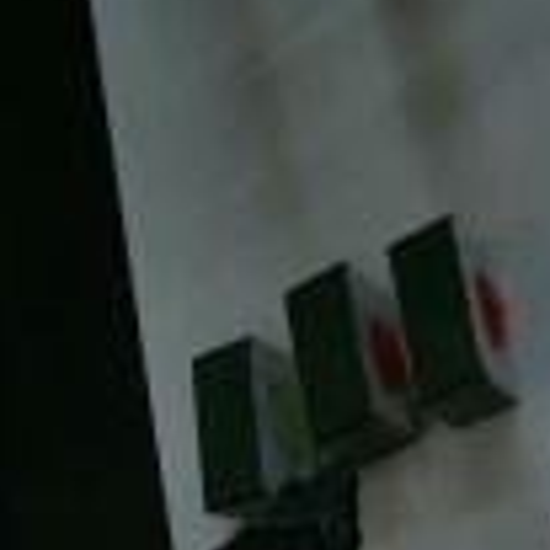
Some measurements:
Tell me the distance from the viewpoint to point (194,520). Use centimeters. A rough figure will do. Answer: approximately 30 cm
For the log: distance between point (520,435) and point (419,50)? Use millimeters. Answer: approximately 107 mm
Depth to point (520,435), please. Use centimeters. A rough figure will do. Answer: approximately 24 cm
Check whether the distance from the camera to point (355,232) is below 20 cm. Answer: no
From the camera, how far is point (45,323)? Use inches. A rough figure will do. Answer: approximately 14 in
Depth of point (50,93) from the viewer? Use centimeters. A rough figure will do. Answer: approximately 38 cm
